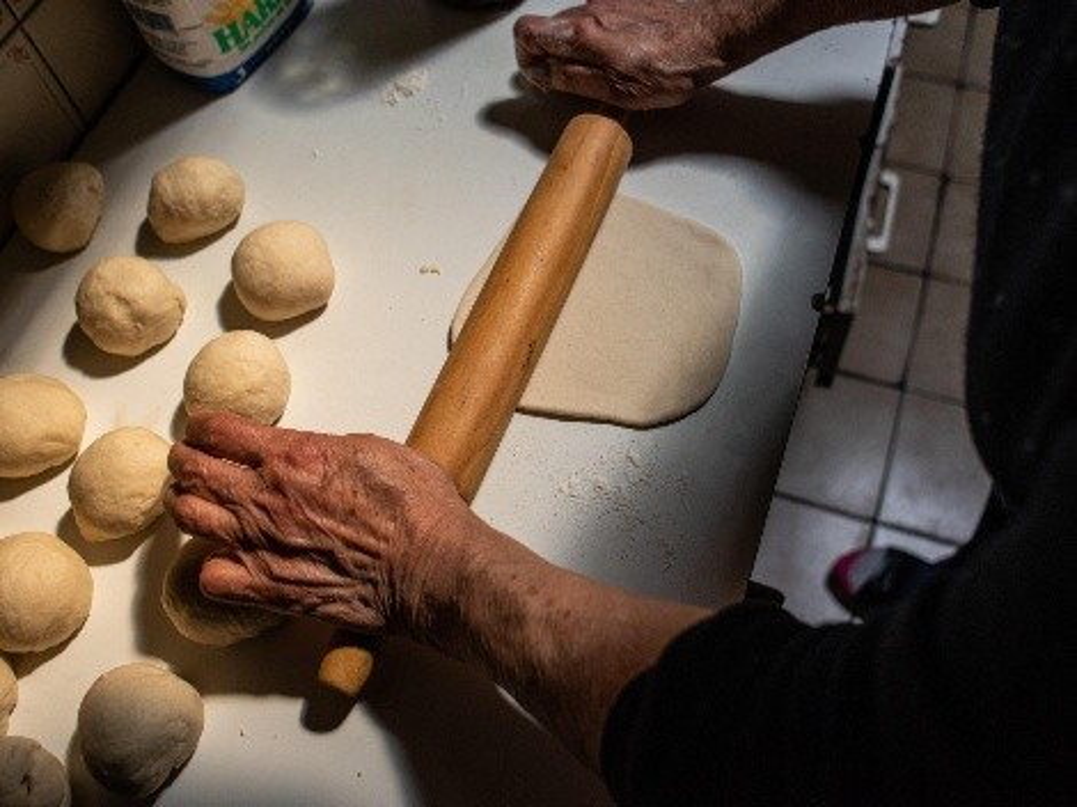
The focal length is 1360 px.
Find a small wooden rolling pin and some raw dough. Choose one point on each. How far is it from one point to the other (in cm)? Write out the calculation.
Small wooden rolling pin: at (507, 331), depth ≈ 90.6 cm
Raw dough: at (638, 322), depth ≈ 96.6 cm
Difference in the image plane ≈ 9.2 cm
Depth difference = 96.6 − 90.6 = 6.0 cm
Straight-line distance = √(difference in the image plane² + depth difference²) = √(9.2² + 6.0²) = 11.0 cm
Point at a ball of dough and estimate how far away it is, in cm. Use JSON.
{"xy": [207, 610], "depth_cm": 85.1}
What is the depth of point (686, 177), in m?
1.046
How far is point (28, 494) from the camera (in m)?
0.932
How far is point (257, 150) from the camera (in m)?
1.074
